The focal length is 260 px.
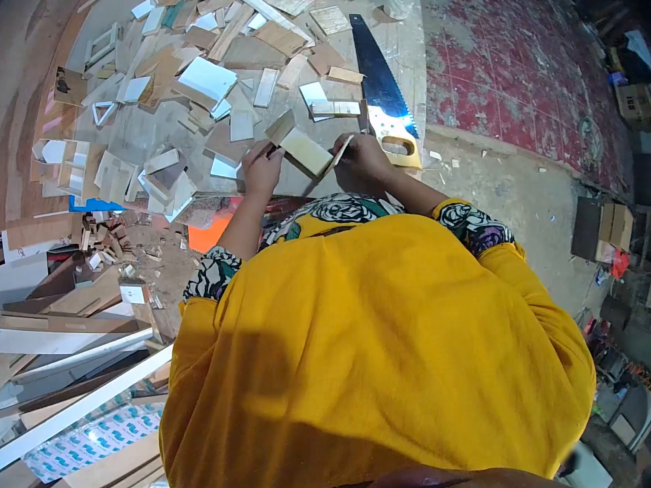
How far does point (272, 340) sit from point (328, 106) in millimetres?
466

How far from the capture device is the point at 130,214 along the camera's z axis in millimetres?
1244

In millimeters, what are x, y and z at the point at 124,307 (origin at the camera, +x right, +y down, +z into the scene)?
(-1207, 368, 1207)

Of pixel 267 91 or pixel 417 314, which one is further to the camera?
pixel 267 91

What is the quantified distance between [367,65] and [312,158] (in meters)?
0.26

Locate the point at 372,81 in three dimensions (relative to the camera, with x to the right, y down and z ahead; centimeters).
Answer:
(10.5, -35.1, 48.2)

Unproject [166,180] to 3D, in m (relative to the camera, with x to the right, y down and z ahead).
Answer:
(-0.338, -0.142, 0.476)

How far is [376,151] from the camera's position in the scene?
448 millimetres

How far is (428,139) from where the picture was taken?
1.20m

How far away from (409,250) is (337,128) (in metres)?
0.38

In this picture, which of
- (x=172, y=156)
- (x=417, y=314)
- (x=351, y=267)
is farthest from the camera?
(x=172, y=156)

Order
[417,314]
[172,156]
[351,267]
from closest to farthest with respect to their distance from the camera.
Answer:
[417,314] < [351,267] < [172,156]

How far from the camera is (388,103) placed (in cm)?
49.1

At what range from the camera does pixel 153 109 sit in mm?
458

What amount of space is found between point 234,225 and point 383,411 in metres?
0.36

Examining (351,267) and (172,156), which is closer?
(351,267)

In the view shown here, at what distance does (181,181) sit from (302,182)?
0.26 meters

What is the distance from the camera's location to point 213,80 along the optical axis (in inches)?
17.65

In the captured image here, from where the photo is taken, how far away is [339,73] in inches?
18.37

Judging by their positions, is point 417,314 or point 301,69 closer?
point 417,314

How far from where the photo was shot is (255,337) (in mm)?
200

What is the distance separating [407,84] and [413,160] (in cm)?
18.5

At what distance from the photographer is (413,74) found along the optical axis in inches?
19.20
